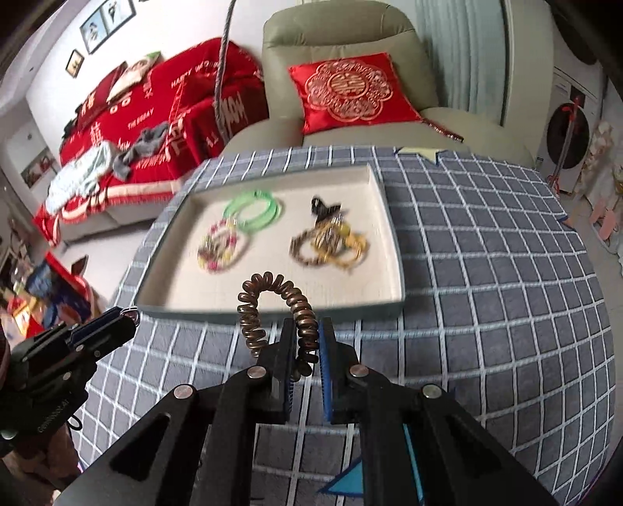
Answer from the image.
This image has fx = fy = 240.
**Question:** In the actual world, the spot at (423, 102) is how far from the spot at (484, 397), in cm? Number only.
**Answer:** 107.9

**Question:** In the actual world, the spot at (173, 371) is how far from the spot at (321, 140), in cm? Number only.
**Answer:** 69.8

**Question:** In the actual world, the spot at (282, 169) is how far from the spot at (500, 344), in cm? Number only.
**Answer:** 40.6

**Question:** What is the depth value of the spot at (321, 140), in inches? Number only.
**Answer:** 26.1

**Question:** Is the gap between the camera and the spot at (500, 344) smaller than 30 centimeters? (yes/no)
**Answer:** yes

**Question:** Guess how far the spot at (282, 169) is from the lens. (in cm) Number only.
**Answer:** 39.5

